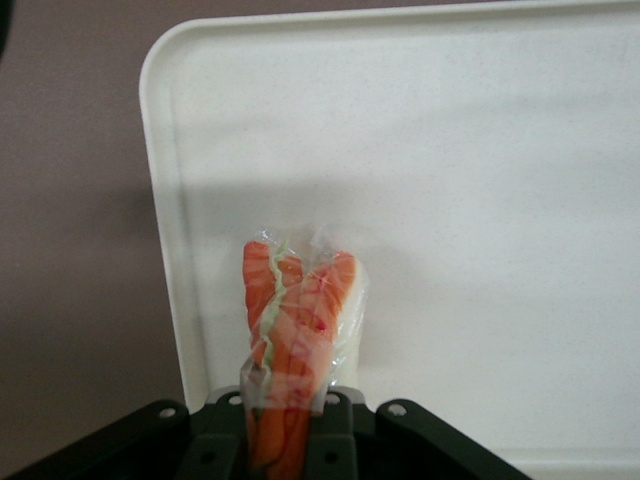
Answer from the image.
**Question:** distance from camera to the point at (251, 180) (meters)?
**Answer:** 0.206 meters

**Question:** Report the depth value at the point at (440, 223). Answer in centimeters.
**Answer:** 20.8 centimeters

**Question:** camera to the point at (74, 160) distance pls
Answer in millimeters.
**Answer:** 210 millimeters

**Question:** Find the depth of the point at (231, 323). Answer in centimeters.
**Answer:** 22.7 centimeters

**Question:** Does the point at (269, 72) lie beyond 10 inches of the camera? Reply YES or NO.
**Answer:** NO

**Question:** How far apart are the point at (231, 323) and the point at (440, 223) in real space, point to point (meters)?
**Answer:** 0.132 meters

